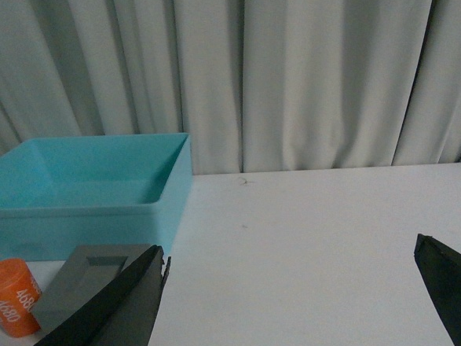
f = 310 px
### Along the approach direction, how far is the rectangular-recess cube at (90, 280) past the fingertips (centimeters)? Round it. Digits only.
16

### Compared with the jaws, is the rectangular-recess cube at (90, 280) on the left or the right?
left

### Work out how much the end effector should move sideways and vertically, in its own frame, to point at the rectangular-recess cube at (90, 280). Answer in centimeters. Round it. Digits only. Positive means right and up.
[-19, -20]

